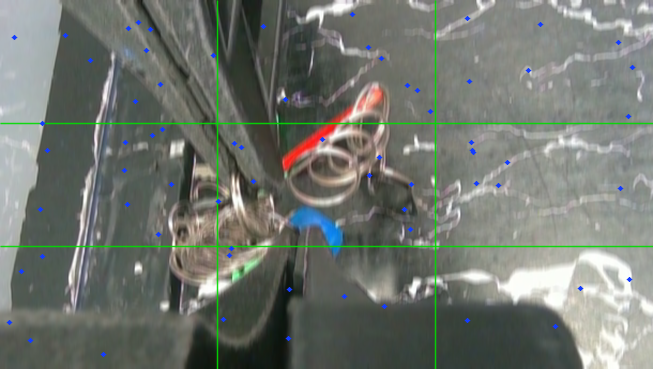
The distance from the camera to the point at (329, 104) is 10.1 in.
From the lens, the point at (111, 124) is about 12.1 in away.
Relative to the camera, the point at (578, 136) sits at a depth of 8.3 in.
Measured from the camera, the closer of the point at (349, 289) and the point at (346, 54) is the point at (349, 289).
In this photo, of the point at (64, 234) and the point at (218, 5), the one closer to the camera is the point at (218, 5).
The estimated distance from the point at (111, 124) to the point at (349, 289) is 10.5 in.
